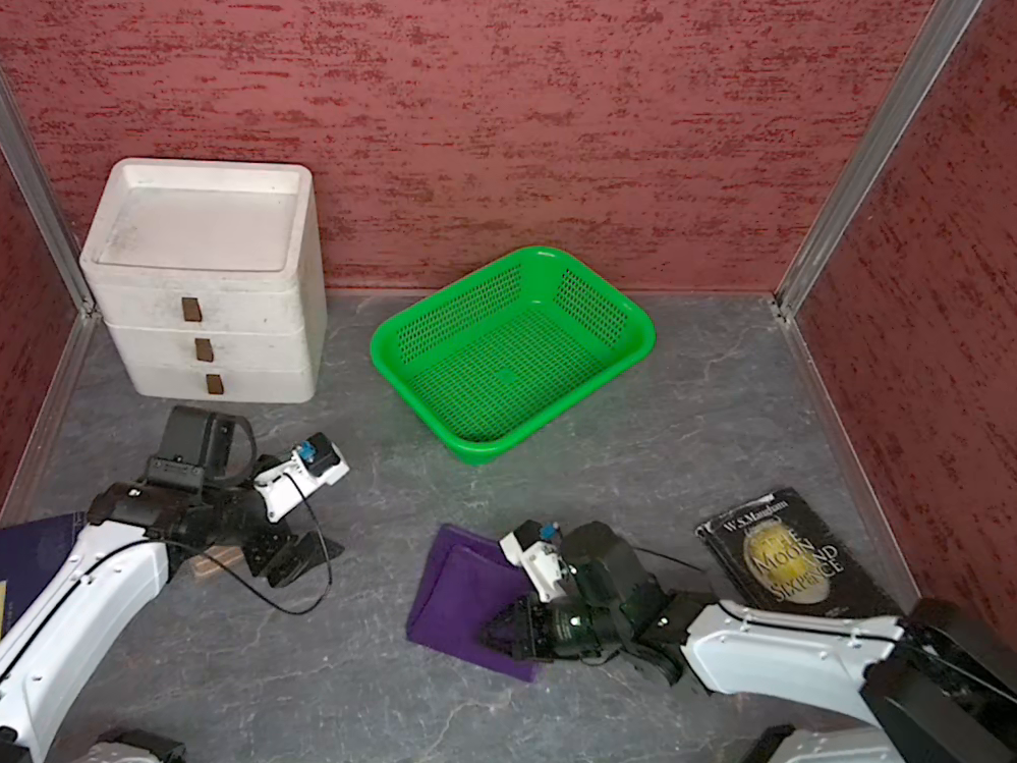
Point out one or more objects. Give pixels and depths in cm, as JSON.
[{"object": "green plastic basket", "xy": [479, 360], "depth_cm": 114.1}, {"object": "white three-drawer box", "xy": [209, 278], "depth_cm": 90.3}]
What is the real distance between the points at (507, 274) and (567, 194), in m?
0.15
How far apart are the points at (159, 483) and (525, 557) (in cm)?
40.5
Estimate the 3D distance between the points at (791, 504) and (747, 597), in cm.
15.1
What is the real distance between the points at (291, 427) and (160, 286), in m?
0.28
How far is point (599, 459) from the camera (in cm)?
103.7
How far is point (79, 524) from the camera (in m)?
0.96
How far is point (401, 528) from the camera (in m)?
0.96
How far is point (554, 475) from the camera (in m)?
1.01
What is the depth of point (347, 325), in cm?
119.8
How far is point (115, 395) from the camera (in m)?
1.10
